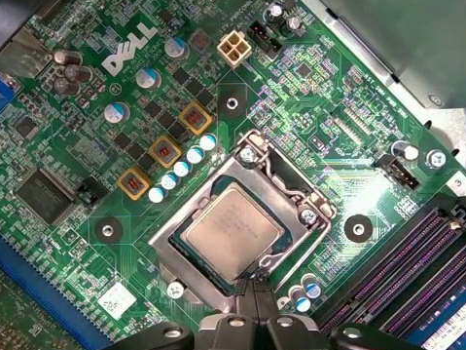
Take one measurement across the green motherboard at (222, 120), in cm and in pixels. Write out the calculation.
True size ≈ 16.0 cm
Edge pixels: (56, 287), (320, 22)
Apparent size = sqrt((320 - 56)^2 + (287 - 22)^2) = 374 px
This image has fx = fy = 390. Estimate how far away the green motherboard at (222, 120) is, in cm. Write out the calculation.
Distance = focal length * true size / apparent size = 390 * 16.0 / 374 = 16.7 cm
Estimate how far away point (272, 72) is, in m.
0.160
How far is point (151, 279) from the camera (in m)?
0.166
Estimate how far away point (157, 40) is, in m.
0.160
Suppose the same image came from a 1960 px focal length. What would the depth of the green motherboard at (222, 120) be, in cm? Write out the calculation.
Distance = focal length * true size / apparent size = 1960 * 16.0 / 374 = 83.9 cm
